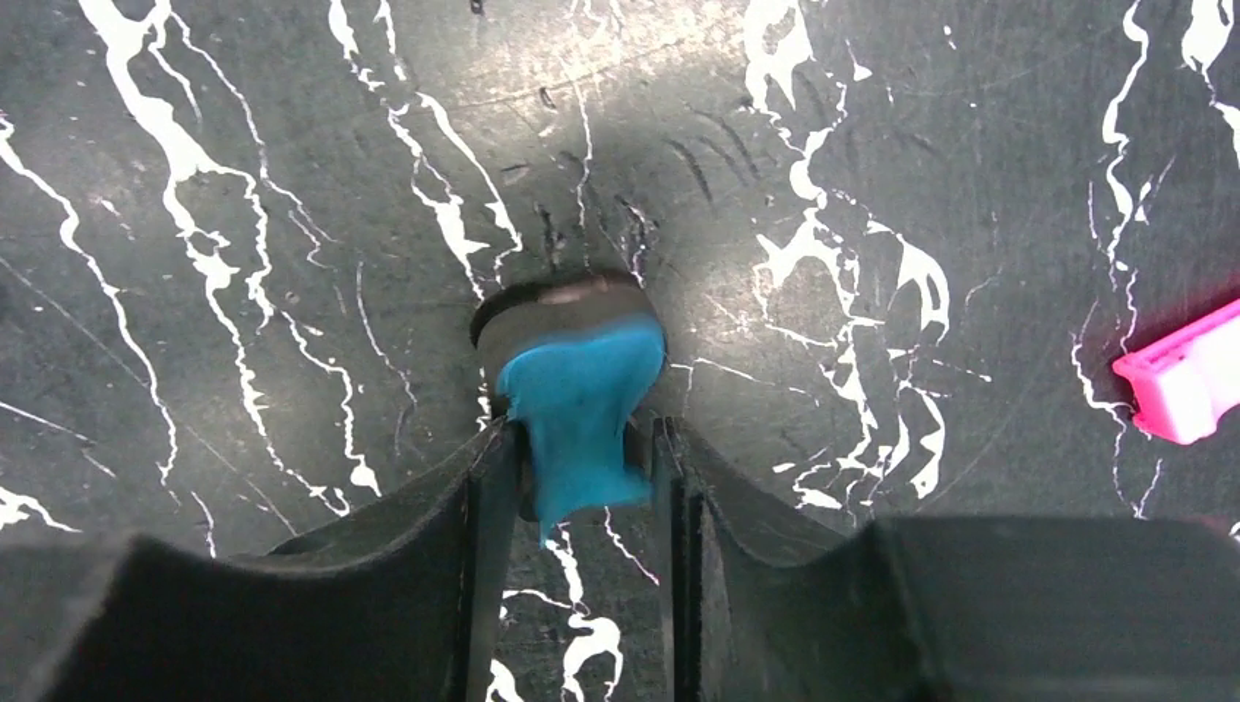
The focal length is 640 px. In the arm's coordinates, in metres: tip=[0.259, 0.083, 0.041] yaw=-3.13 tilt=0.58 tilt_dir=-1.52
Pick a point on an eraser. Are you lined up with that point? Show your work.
Eraser: pixel (1182, 372)
Spot straight below the gripper: (585, 430)
Error right in the picture ~ 0.158 m
Error up in the picture ~ 0.008 m
Picture right, in the arm's axes = (cos(yaw), sin(yaw)) = (cos(-3.13), sin(-3.13)) = (-1.000, -0.012)
Picture up, in the arm's axes = (-sin(yaw), cos(yaw)) = (0.012, -1.000)
Move = error right * picture right + error up * picture up = 0.158 * (-1.000, -0.012) + 0.008 * (0.012, -1.000) = (-0.158, -0.010) m
Goal = tip + move = (0.259, 0.083) + (-0.158, -0.010) = (0.101, 0.073) m
Distance to move = sqrt((-0.158)**2 + (-0.010)**2) = 0.158 m
Lined up (within 0.02 m)? 0.158 >= 0.02, so no
